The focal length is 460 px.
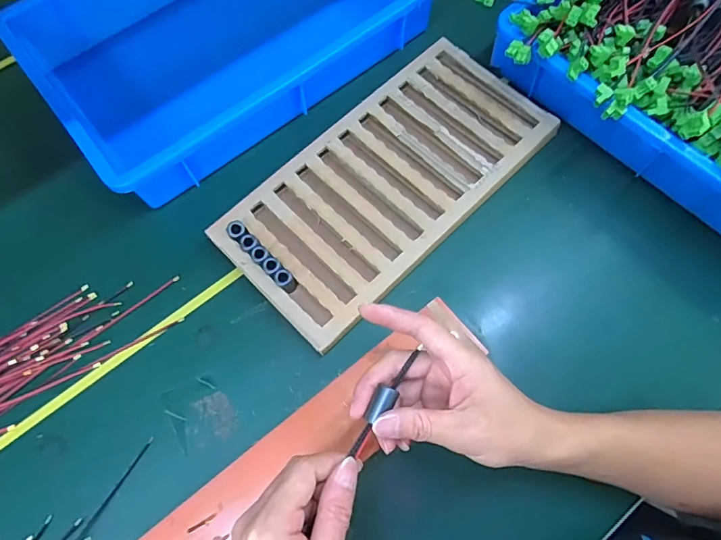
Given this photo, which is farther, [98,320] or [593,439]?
[98,320]

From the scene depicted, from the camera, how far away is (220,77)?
1.905 feet

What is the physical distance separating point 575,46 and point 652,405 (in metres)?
0.350

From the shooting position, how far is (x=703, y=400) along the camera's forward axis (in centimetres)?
41.5

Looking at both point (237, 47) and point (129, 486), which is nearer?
point (129, 486)

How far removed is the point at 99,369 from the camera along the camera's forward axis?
0.437 meters

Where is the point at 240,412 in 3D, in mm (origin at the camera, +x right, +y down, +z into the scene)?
(-112, 133, 424)

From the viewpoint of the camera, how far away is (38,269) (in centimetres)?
49.3

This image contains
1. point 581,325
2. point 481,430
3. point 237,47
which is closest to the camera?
point 481,430

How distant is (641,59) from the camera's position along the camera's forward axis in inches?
17.52

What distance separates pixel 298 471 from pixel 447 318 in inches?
8.17

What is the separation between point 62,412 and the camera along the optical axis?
428 mm

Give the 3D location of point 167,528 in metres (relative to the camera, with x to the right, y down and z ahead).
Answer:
(-0.161, 0.216, 0.380)

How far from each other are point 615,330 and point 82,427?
51.4 cm

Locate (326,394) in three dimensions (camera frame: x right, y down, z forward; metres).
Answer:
(-0.034, 0.123, 0.448)

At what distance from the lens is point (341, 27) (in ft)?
1.865

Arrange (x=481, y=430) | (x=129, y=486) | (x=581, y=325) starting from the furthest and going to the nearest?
1. (x=581, y=325)
2. (x=129, y=486)
3. (x=481, y=430)

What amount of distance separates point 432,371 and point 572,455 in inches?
4.50

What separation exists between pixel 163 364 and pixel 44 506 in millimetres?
151

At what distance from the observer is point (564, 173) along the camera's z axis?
0.494 meters

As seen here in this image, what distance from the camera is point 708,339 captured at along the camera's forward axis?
0.437 metres

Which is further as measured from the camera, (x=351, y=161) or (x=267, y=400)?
(x=351, y=161)

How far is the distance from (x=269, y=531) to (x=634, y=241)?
16.87 inches
